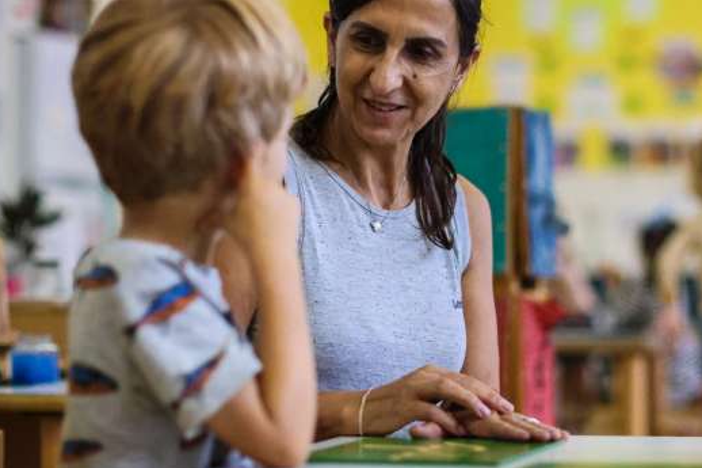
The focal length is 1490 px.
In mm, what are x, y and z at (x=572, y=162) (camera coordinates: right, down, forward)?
(1463, -474, 9808)

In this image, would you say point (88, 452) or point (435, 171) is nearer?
point (88, 452)

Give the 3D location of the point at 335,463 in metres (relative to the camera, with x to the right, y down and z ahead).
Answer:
(-0.01, 0.22, 1.43)

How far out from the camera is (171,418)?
1.32m

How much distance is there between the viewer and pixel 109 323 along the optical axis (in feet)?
4.23

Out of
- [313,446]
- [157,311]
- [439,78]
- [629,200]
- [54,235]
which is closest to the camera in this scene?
[157,311]

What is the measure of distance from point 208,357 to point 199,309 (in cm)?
5

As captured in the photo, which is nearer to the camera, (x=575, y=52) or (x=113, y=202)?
(x=113, y=202)

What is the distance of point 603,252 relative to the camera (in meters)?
9.63

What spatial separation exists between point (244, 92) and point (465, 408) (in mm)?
542

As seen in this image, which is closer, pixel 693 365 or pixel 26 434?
pixel 26 434

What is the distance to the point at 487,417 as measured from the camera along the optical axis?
1654 mm

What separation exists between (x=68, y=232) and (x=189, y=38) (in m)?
5.39

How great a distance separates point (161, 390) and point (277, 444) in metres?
0.12

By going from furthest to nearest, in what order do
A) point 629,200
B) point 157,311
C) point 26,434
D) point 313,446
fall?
point 629,200 → point 26,434 → point 313,446 → point 157,311

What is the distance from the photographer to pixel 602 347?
18.3ft

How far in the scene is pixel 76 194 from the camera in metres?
6.92

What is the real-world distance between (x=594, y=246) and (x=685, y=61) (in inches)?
53.3

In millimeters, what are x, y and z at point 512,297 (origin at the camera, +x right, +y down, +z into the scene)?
(381, 150, 3499)

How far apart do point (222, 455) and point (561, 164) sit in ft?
28.2

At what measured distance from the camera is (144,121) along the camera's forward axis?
128 centimetres

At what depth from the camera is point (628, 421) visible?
18.7 ft

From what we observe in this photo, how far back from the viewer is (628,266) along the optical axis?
9.53 m
